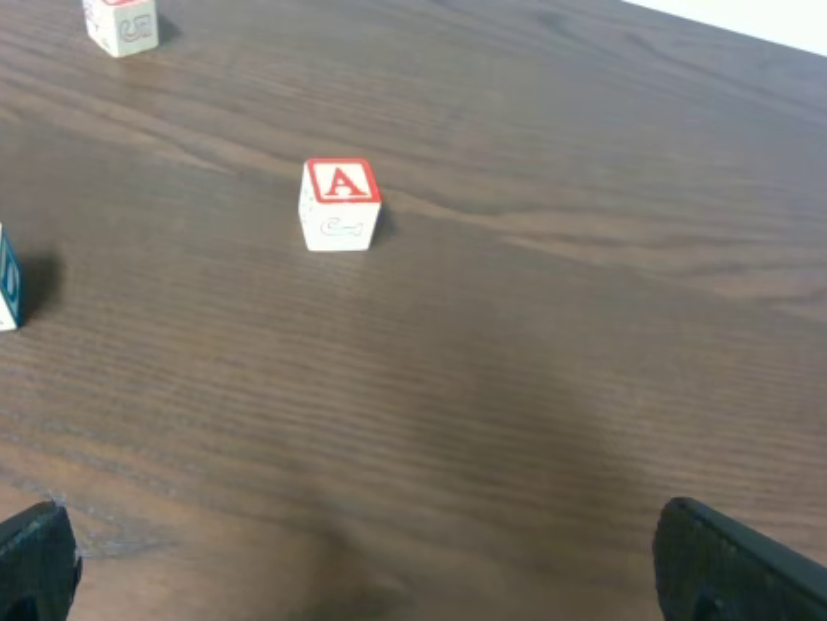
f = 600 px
**Estimate how far from the lens the block seen at column 339, row 199 is. I need it in inches.**
Looking through the camera, the block seen at column 339, row 199 is about 10.1 inches away.

**wrist view, how much up or down to line the jaws with the block seen at column 339, row 199? I need it in inches.**
The vertical component of the block seen at column 339, row 199's offset from the gripper axis, in the wrist image, is 0.6 inches up.

